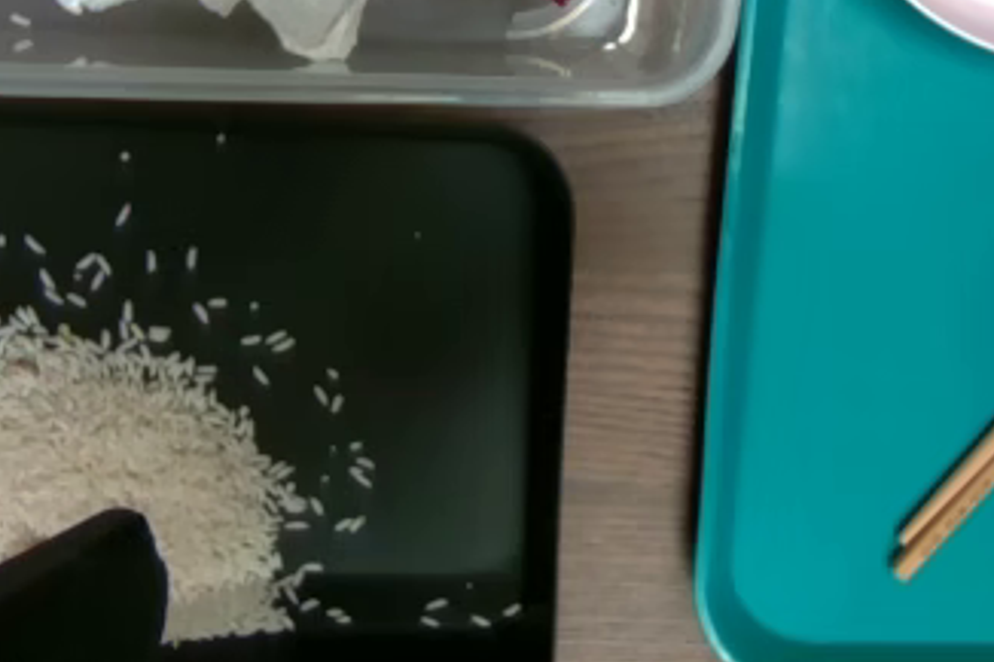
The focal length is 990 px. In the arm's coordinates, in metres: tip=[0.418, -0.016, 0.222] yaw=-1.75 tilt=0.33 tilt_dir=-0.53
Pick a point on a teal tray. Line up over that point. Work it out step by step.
Teal tray: pixel (958, 184)
Spot straight below the gripper: (554, 222)
Offset right in the image ≈ 0.134 m
Offset up in the image ≈ 0.011 m
Image right, in the arm's axes = (cos(yaw), sin(yaw)) = (cos(-1.75), sin(-1.75)) = (-0.178, -0.984)
Image up, in the arm's axes = (-sin(yaw), cos(yaw)) = (0.984, -0.178)
Move = offset right × image right + offset up × image up = 0.134 × (-0.178, -0.984) + 0.011 × (0.984, -0.178) = (-0.013, -0.134) m
Target = tip + move = (0.418, -0.016) + (-0.013, -0.134) = (0.405, -0.150) m
Distance to move = √((-0.013)² + (-0.134)²) = 0.135 m
Lined up before the move (within 0.02 m)? 0.135 ≥ 0.02, so no
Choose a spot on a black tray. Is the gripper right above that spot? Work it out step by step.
Black tray: pixel (382, 230)
Spot straight below the gripper: (554, 222)
Offset right in the image ≈ -0.053 m
Offset up in the image ≈ -0.003 m
Image right, in the arm's axes = (cos(yaw), sin(yaw)) = (cos(-1.75), sin(-1.75)) = (-0.178, -0.984)
Image up, in the arm's axes = (-sin(yaw), cos(yaw)) = (0.984, -0.178)
Move = offset right × image right + offset up × image up = -0.053 × (-0.178, -0.984) + (-0.003) × (0.984, -0.178) = (0.006, 0.053) m
Target = tip + move = (0.418, -0.016) + (0.006, 0.053) = (0.424, 0.037) m
Distance to move = √(0.006² + 0.053²) = 0.053 m
Lined up (within 0.02 m)? 0.053 ≥ 0.02, so no
